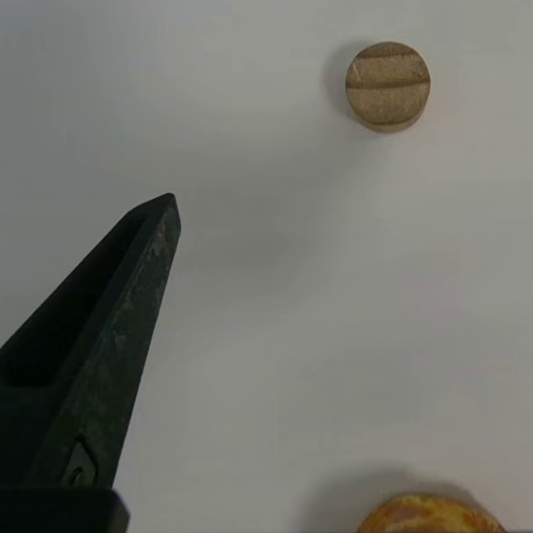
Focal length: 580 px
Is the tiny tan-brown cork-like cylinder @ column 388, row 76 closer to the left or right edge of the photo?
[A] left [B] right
B
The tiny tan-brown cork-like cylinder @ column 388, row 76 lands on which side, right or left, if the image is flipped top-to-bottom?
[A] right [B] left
A
